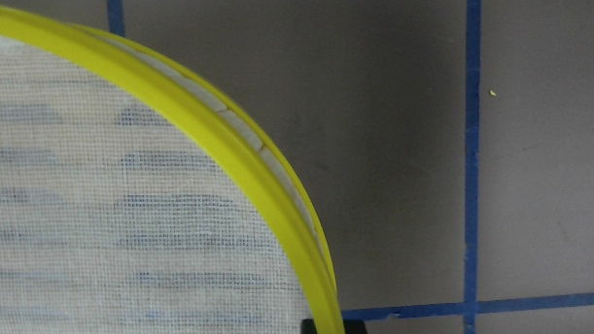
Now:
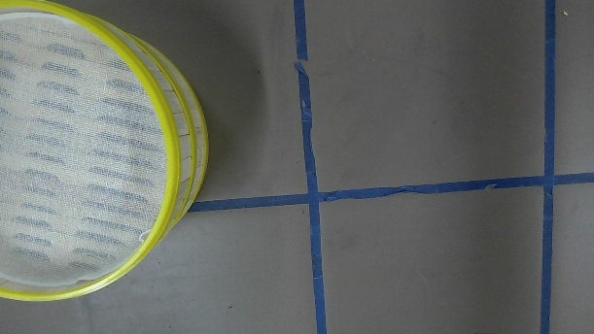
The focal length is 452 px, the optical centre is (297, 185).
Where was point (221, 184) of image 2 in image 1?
hidden
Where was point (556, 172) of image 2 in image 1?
[479, 297]
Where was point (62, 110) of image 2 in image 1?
out of view
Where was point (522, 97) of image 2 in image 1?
[435, 202]
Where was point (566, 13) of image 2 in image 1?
[493, 92]
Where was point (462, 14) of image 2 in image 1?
[353, 91]
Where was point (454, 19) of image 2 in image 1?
[342, 99]
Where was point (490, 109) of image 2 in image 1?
[392, 217]
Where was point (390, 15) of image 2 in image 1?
[253, 90]
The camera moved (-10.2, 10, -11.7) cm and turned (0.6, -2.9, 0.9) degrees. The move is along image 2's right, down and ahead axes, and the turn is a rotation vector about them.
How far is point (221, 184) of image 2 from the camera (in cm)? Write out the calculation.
Match in image 1: hidden, so can't triangulate
Depth ≈ 45.1 cm
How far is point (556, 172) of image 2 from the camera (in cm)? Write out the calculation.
Match in image 1: (479, 297)
Lens distortion: small
Corrected for the turn = (479, 297) rotated by (-0.6, 2.9, -0.9) degrees = (509, 301)
Parallax in y = 301 − 172 = 129 px
Pixels from centre = 301 − 185 = 116 px
Depth = (focal length × move down − pixels from centre × move ahead) / parallax = (452 × 10 − 116 × (-11.7)) / 129 = (4520 − (-1357.2)) / 129 = 5877.2 / 129 = 45.6 cm
